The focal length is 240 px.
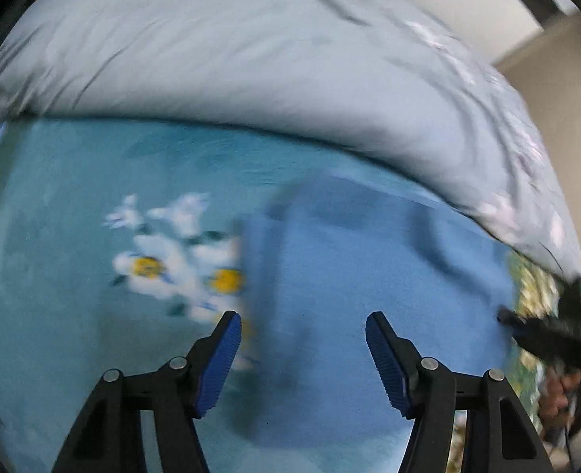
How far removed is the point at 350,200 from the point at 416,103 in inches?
6.28

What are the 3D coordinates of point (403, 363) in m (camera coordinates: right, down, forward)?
(0.039, 0.044, 0.070)

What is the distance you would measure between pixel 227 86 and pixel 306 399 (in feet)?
0.916

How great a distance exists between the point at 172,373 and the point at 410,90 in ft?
1.090

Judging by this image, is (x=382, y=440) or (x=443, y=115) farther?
(x=443, y=115)

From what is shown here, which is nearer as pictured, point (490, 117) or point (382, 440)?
point (382, 440)

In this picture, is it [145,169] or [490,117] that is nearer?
[145,169]

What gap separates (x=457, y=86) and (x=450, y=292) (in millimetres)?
328

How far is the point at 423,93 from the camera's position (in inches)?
9.36

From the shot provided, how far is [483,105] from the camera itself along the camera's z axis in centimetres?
29.1

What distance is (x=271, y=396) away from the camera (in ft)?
0.520

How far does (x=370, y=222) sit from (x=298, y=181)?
2.98 inches

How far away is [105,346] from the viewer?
140 millimetres

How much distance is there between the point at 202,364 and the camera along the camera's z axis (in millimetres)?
72

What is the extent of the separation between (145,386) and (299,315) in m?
0.132

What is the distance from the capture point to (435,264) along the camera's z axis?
0.754 ft

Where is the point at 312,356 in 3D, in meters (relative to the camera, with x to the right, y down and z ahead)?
(0.017, 0.093, 0.174)

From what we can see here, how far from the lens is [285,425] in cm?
15.3

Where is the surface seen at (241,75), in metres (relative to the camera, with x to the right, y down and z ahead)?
(-0.048, -0.152, 0.191)

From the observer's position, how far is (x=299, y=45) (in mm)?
197

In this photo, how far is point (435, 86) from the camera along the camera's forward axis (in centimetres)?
24.7
